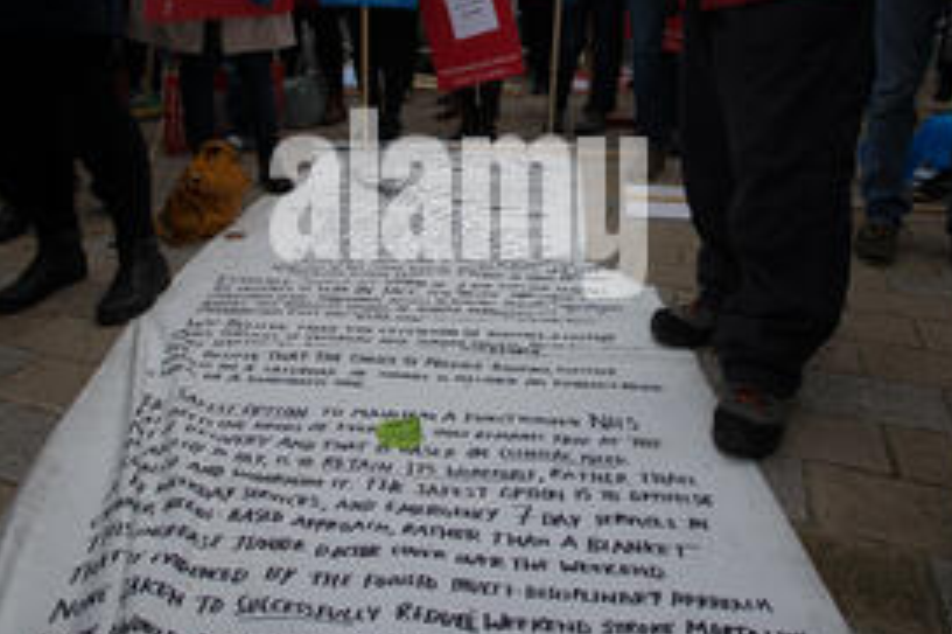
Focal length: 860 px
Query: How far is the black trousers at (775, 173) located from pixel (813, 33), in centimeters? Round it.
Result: 23
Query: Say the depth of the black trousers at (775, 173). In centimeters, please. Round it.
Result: 142
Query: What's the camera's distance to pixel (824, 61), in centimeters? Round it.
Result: 137
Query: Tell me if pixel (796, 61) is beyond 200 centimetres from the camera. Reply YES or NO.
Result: NO
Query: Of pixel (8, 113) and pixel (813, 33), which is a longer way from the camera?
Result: pixel (8, 113)
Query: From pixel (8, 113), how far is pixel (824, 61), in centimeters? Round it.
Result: 182
